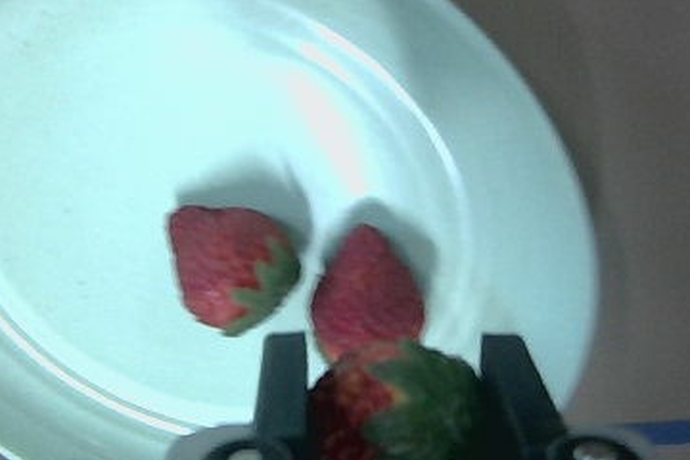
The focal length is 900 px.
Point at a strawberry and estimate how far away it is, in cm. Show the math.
Pixel: (234, 257)
Opposite edges: (233, 207), (233, 334)
Size in pixels = 334 − 207 = 127 px
Real size ≈ 3.4 cm
Distance from the camera = focal length × real size / size in pixels = 900 × 3.4 / 127 = 24.1 cm
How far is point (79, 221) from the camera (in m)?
0.256
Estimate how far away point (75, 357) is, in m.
0.279
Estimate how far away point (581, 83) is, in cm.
21.8
